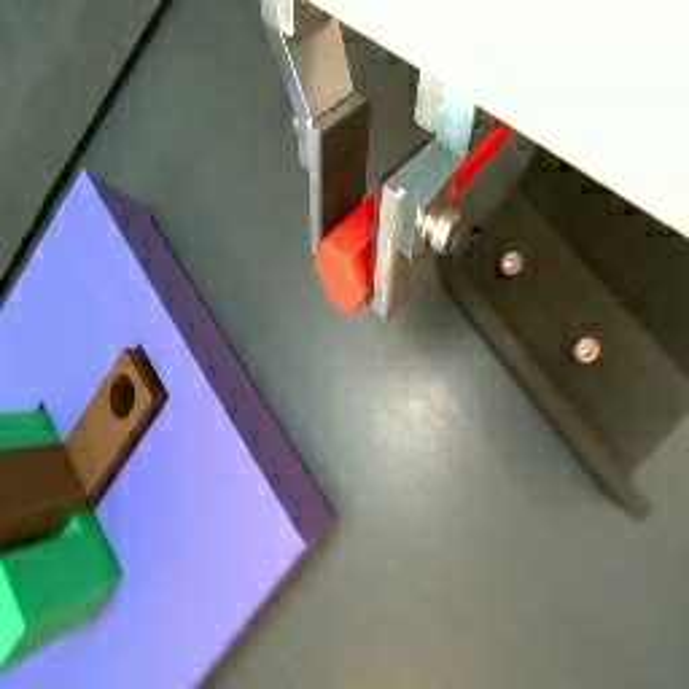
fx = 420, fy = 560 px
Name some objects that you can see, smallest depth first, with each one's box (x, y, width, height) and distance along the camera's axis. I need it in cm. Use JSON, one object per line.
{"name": "green block", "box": [0, 511, 121, 156], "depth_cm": 21.0}
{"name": "brown bracket with hole", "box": [0, 347, 167, 205], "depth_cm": 22.0}
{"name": "black metal bracket", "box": [439, 151, 250, 366], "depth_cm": 22.0}
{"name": "purple board", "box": [0, 172, 334, 517], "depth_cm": 22.7}
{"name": "green block", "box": [0, 406, 59, 46], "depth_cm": 25.1}

